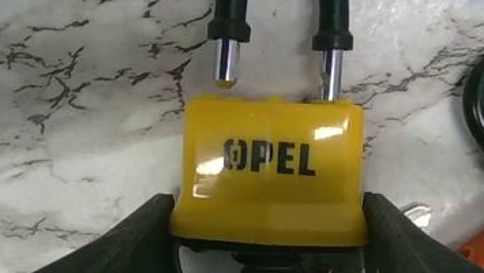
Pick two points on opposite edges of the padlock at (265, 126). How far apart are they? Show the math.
Physical size ~ 4.3 cm
Edge pixels: (184, 126), (361, 126)
Size in pixels = 361 - 184 = 177 px
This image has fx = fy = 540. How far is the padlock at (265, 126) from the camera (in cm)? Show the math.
Depth = focal length * physical size / size in pixels = 540 * 4.3 / 177 = 13.1 cm
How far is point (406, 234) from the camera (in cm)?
11.0
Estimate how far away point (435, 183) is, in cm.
15.6
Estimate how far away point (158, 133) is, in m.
0.152
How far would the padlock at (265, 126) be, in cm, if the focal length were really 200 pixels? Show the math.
Depth = focal length * physical size / size in pixels = 200 * 4.3 / 177 = 4.9 cm
